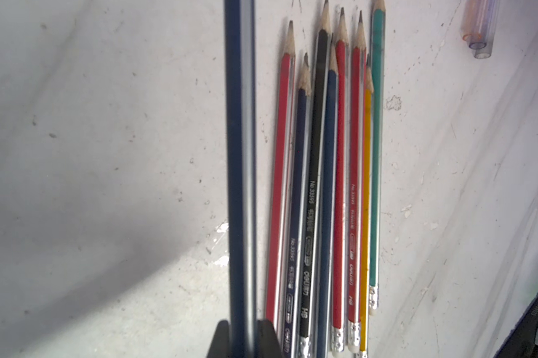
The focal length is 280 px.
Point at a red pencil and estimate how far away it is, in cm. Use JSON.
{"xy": [339, 216], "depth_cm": 16.2}
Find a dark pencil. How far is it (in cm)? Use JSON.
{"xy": [323, 40], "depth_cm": 14.3}
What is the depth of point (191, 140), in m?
0.122
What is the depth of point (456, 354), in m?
0.254
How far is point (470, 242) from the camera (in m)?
0.245
